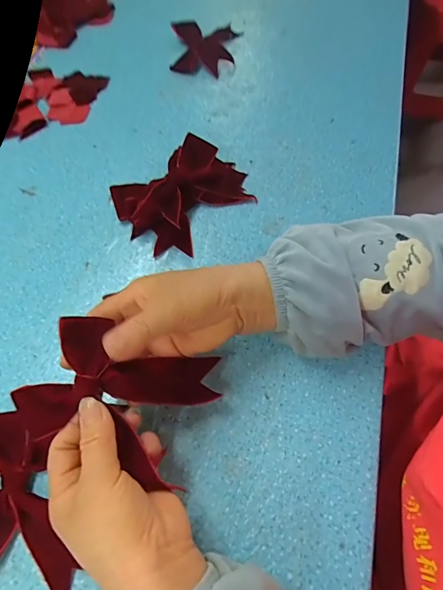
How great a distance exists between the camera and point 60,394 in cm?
26.1

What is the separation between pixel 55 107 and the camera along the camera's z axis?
521 mm

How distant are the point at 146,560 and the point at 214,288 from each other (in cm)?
16.8

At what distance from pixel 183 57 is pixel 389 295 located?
470 millimetres

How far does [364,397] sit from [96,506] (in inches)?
8.62

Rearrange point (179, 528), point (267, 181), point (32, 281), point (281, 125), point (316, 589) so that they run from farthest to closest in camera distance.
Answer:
point (281, 125)
point (267, 181)
point (32, 281)
point (316, 589)
point (179, 528)

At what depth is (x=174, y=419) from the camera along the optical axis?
1.050 feet

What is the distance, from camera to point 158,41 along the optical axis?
1.947ft

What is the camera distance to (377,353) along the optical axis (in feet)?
1.099

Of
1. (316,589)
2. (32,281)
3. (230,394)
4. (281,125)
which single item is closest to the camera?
(316,589)

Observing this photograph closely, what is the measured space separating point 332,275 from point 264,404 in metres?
0.122

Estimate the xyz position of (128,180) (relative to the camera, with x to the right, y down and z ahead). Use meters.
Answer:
(-0.109, -0.135, 0.451)

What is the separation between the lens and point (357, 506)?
28.3cm

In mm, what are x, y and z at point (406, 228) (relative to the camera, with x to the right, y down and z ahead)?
(153, -55, 317)

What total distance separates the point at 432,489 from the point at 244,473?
129mm

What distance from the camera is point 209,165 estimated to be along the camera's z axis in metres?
0.417

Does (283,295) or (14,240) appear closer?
(283,295)

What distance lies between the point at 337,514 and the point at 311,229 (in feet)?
0.718

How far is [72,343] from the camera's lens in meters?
0.263

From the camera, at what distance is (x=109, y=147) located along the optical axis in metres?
0.477

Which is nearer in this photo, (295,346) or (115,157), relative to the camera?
(295,346)

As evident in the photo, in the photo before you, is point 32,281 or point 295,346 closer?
point 295,346

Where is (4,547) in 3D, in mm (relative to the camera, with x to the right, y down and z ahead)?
(-156, 181, 275)
